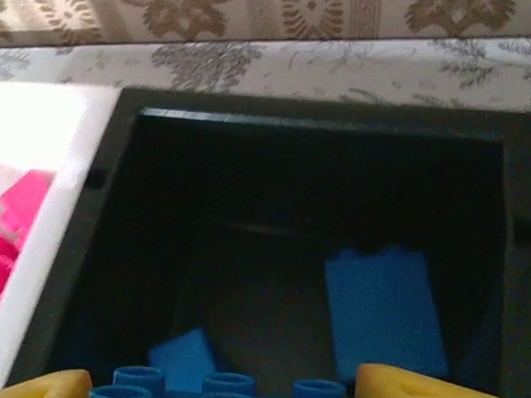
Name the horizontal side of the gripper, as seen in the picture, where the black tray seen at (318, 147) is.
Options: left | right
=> right
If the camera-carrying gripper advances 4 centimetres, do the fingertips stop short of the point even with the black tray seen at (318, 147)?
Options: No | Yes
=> Yes
